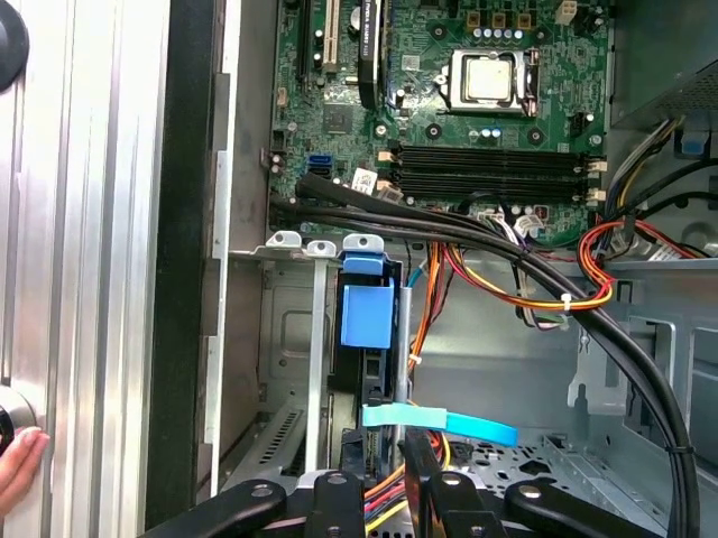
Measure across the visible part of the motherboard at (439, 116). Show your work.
True size ≈ 24.5 cm
Edges: (274, 110), (603, 123)
Apparent size = √((603 − 274)² + (123 − 110)²) = 329 px
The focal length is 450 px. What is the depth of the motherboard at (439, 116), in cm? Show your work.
Depth = focal length × true size / apparent size = 450 × 24.5 / 329 = 33.5 cm
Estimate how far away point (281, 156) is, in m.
0.33
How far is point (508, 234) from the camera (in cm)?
28.5
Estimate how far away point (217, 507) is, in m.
0.10
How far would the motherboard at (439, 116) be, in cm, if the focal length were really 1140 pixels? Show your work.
Depth = focal length × true size / apparent size = 1140 × 24.5 / 329 = 84.9 cm
